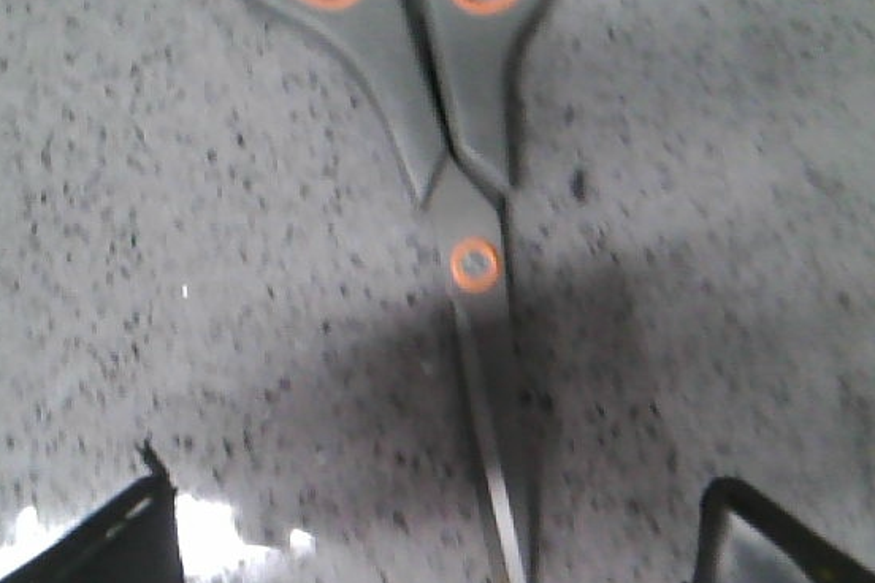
Q1. Figure out if the end effector must move up or down in its own image frame to point at the scissors.
A1. Up.

Q2. if the hand moves 6 inches straight ahead, does it still fall short of the scissors
(Y/N)
A2. N.

